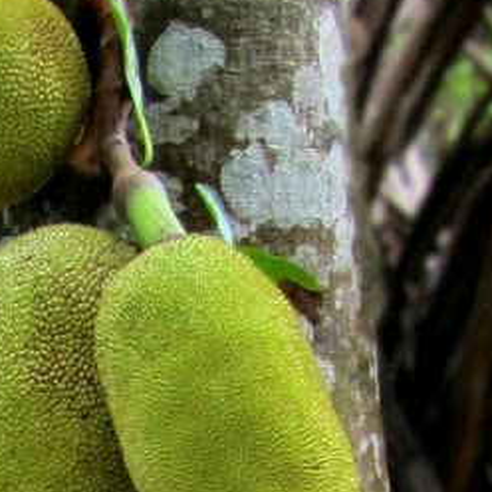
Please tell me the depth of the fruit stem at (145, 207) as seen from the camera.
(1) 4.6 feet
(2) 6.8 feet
1
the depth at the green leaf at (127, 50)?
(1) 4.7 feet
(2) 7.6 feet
1
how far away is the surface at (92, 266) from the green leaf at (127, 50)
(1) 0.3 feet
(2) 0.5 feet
2
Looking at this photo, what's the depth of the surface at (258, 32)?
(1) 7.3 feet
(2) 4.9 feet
2
